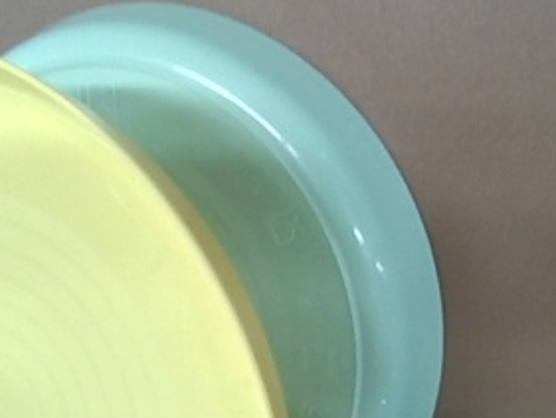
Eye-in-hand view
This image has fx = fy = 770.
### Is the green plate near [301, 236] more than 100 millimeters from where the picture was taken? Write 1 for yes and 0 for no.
1

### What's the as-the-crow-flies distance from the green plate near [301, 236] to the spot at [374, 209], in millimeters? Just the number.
21

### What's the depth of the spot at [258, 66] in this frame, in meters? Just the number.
0.207

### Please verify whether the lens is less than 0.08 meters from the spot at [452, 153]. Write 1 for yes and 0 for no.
0

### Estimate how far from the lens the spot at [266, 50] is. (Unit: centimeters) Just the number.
20.8

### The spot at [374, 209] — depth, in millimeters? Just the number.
200

